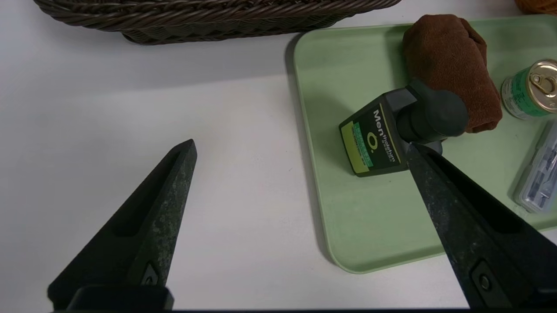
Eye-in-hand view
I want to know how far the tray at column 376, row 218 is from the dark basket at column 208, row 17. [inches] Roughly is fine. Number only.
10
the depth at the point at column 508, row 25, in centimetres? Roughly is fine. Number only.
37
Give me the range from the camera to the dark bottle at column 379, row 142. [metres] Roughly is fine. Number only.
0.24
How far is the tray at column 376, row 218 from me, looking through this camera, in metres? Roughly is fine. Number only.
0.31
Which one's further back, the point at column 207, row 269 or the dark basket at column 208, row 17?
point at column 207, row 269
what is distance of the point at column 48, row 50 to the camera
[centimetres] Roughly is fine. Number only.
29
